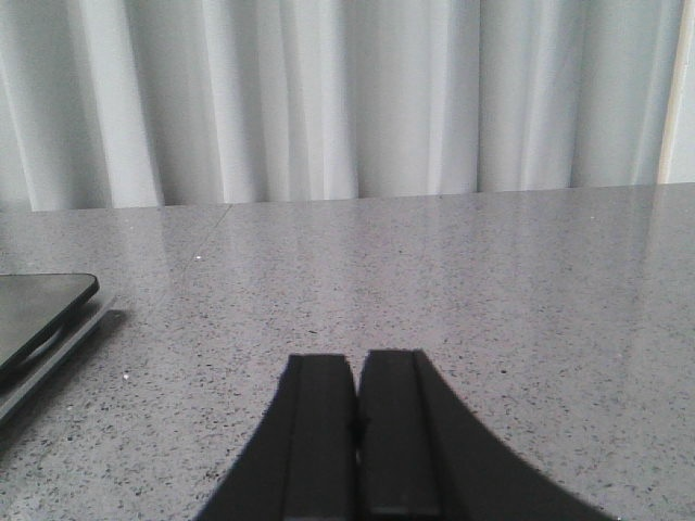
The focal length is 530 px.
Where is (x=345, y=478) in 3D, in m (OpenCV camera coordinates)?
(0.000, 0.031, 0.073)

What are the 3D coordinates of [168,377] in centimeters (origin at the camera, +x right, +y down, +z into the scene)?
(-10.5, 7.7, 32.1)

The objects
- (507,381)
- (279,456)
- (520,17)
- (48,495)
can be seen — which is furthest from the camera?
(520,17)

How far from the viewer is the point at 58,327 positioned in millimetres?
323

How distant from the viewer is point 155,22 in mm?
665

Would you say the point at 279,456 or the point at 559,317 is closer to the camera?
the point at 279,456

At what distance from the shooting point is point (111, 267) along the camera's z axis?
0.504 m

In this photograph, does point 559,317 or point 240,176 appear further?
point 240,176

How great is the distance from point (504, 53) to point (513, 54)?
1.1cm

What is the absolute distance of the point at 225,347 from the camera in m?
0.351

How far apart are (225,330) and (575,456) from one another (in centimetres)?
23.1

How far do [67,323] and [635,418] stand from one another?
328mm

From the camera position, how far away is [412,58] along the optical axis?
2.211ft

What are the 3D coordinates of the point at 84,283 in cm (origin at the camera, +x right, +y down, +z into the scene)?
(-17.9, 2.5, 37.0)

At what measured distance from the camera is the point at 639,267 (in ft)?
1.477

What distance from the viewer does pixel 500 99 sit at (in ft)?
2.266

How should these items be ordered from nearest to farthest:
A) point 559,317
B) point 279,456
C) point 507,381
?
point 279,456 < point 507,381 < point 559,317

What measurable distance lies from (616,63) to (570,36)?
0.075 m

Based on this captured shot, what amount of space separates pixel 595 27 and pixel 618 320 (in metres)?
0.458

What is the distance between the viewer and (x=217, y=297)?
0.426 meters

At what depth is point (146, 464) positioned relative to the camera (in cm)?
25.1

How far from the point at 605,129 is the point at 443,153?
21.4cm

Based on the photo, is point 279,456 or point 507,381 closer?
point 279,456
